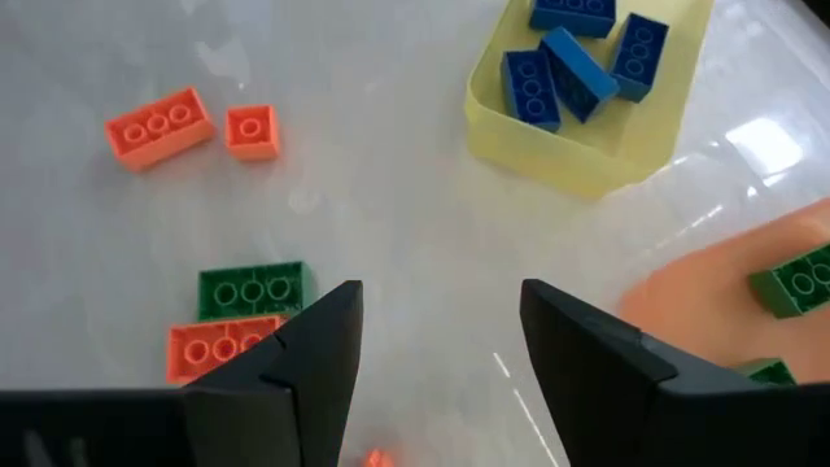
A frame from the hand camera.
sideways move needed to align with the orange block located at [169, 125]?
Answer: From here, 17.8 cm to the left.
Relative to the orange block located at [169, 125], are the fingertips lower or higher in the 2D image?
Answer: In the 2D image, the fingertips appear lower than the orange block located at [169, 125].
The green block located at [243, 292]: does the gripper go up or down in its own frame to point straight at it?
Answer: For pointing at the green block located at [243, 292], the required vertical shift in the gripper's frame is down.
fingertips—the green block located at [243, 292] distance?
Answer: About 18.6 cm from the green block located at [243, 292].
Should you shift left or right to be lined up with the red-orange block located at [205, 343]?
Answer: Left for the red-orange block located at [205, 343].
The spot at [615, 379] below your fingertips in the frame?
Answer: Yes.
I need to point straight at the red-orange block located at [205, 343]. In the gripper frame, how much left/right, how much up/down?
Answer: The in-plane displacement from the gripper axis to the red-orange block located at [205, 343] amounts to 13.2 cm to the left and 9.3 cm down.
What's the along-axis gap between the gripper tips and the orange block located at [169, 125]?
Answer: About 19.9 cm, forward only.
